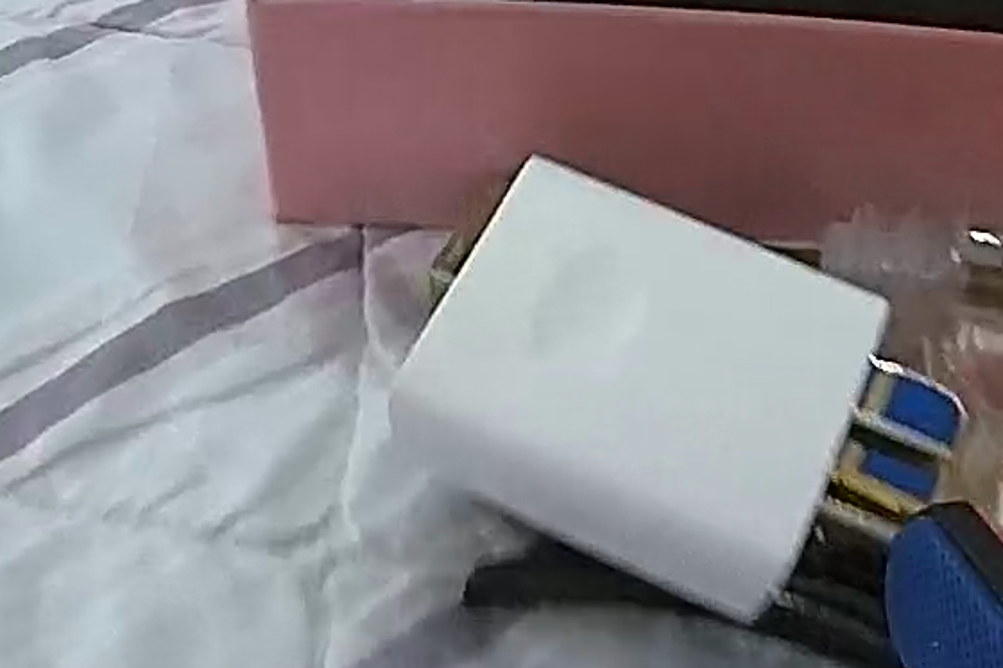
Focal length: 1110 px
**Question:** How wide is the white plastic charger block @ (x=620, y=369) from the gripper's point of view?
**Answer:** Roughly 0.05 m

**Question:** Depth to the white plastic charger block @ (x=620, y=369), please.
**Answer:** Roughly 0.12 m

